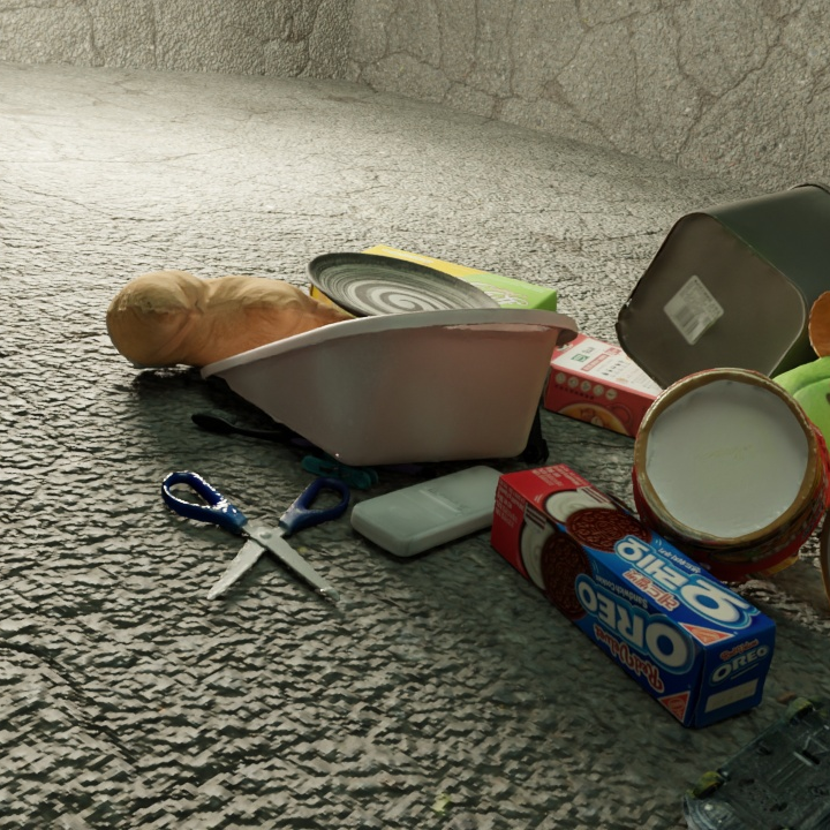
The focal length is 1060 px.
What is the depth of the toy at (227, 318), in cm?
88.7
